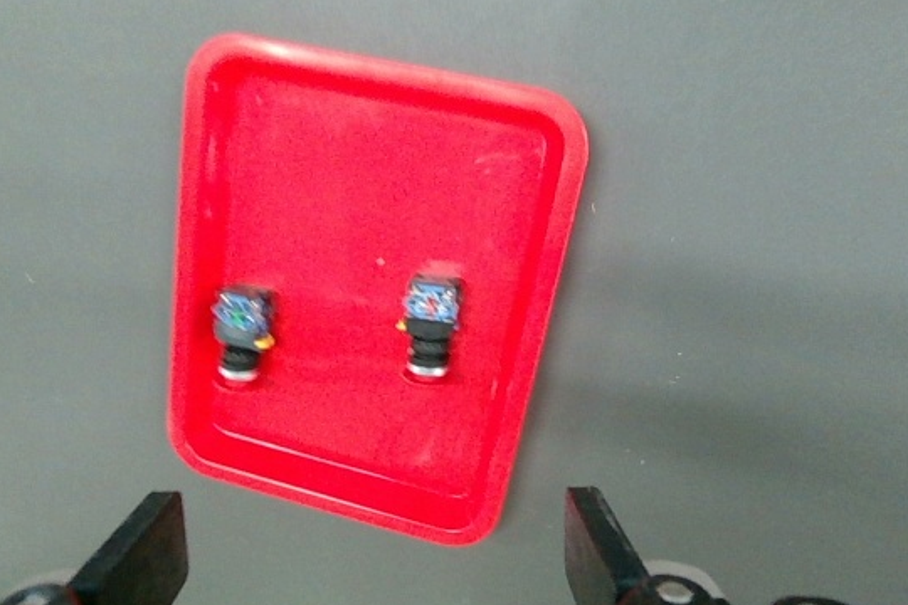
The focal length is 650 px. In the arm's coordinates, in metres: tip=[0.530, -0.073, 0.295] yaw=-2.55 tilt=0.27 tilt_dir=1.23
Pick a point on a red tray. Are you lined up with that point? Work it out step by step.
Red tray: pixel (343, 173)
Spot straight below the gripper: (498, 269)
Offset right in the picture ≈ -0.108 m
Offset up in the picture ≈ 0.065 m
Picture right, in the arm's axes = (cos(yaw), sin(yaw)) = (cos(-2.55), sin(-2.55)) = (-0.830, -0.558)
Picture up, in the arm's axes = (-sin(yaw), cos(yaw)) = (0.558, -0.830)
Move = offset right * picture right + offset up * picture up = -0.108 * (-0.830, -0.558) + 0.065 * (0.558, -0.830) = (0.126, 0.006) m
Target = tip + move = (0.530, -0.073) + (0.126, 0.006) = (0.656, -0.067) m
Length of the move = sqrt(0.126^2 + 0.006^2) = 0.126 m
Lined up (within 0.02 m)? 0.126 >= 0.02, so no
